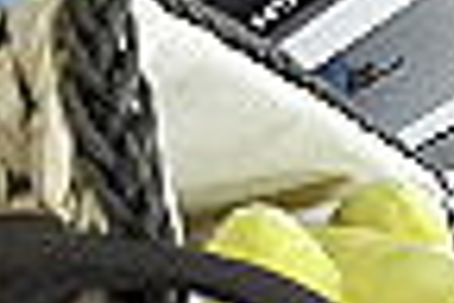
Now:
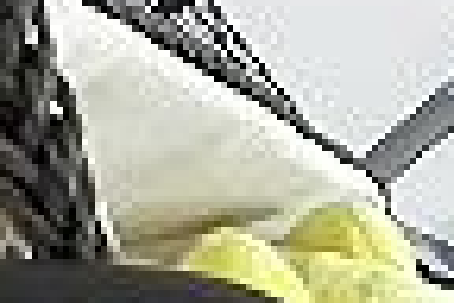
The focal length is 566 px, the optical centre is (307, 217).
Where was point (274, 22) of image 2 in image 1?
out of view
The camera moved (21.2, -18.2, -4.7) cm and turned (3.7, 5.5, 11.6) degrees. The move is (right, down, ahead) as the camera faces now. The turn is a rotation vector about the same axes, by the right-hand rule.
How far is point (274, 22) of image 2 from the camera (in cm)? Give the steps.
Match in image 1: out of view, so can't triangulate
Depth: about 100.5 cm
